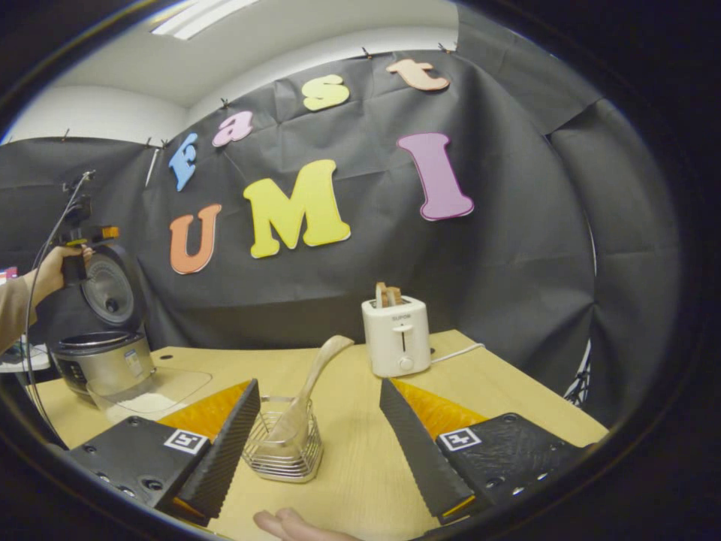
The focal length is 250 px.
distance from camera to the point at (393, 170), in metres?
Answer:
0.697m
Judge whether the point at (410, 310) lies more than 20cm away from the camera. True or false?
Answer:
true
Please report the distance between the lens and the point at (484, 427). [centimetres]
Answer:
7.1cm
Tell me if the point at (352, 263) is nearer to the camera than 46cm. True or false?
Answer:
false
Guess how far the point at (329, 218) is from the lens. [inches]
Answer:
29.5in
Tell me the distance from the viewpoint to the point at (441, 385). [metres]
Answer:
0.396m
